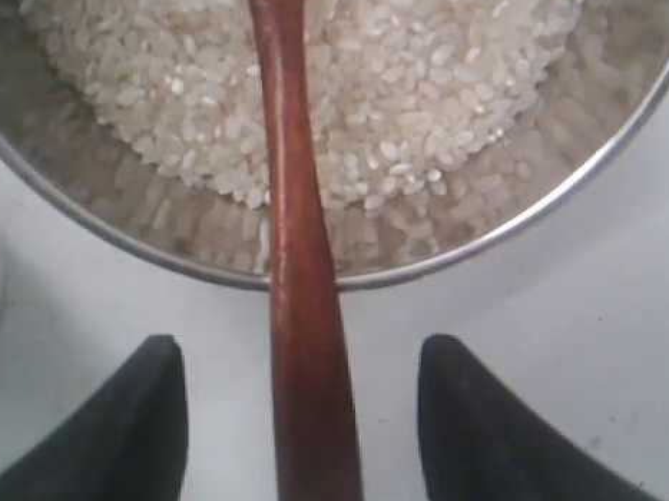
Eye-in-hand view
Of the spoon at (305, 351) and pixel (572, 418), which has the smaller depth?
the spoon at (305, 351)
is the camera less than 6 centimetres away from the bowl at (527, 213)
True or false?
false
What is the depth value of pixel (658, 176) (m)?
0.195 metres
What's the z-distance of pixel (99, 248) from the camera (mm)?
181 millimetres
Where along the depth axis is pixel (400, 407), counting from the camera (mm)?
200 millimetres
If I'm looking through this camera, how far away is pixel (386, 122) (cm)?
14.6 centimetres
